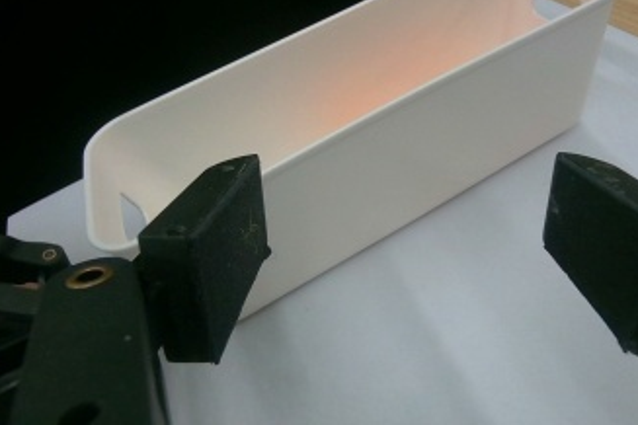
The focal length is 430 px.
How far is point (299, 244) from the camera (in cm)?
21.6
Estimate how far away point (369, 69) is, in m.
0.28
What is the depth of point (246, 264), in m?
0.09
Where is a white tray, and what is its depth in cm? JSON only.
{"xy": [398, 100], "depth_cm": 18.6}
